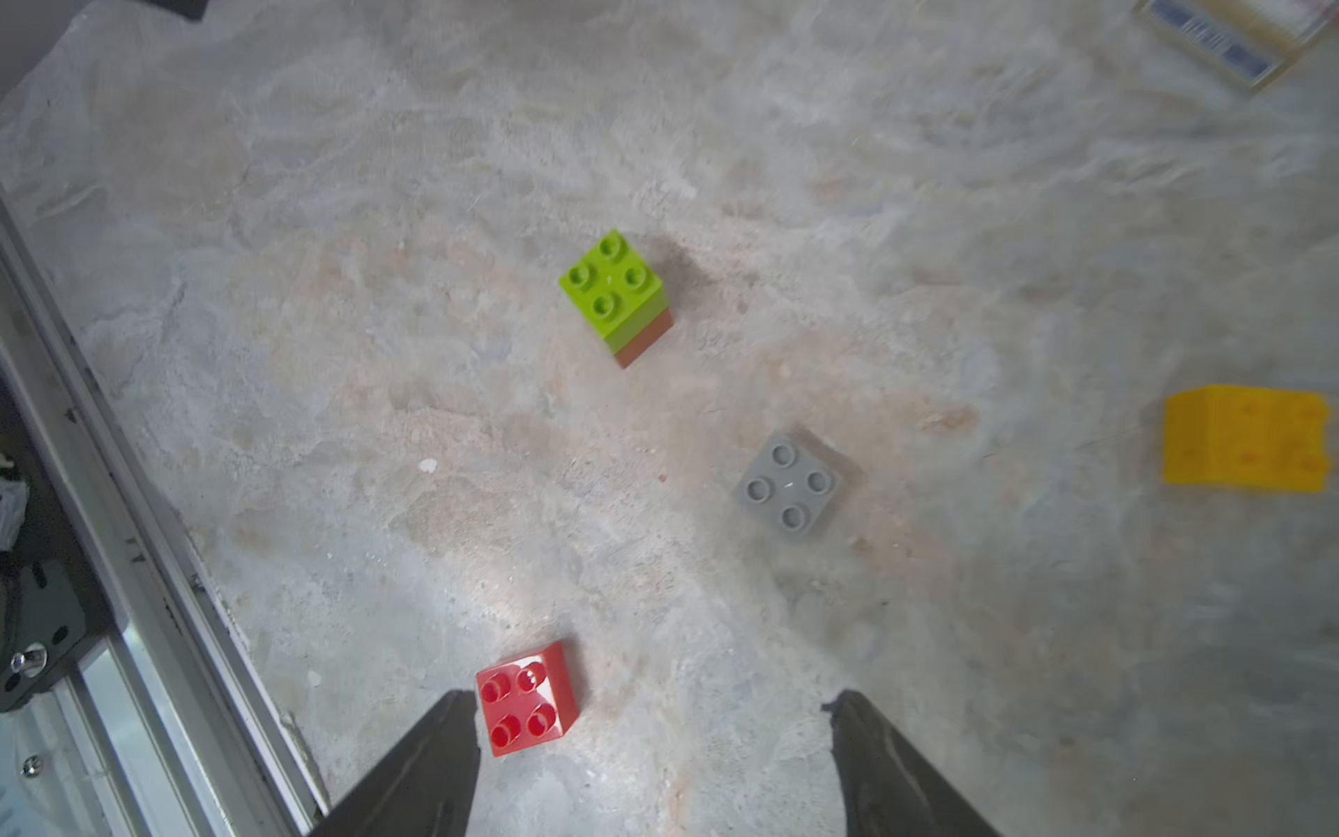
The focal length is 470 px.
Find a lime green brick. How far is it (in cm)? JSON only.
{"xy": [616, 291], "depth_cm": 19.1}
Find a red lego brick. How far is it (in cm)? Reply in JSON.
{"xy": [527, 699], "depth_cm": 19.2}
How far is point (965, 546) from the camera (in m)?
0.19
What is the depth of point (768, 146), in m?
0.23
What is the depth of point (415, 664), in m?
0.22
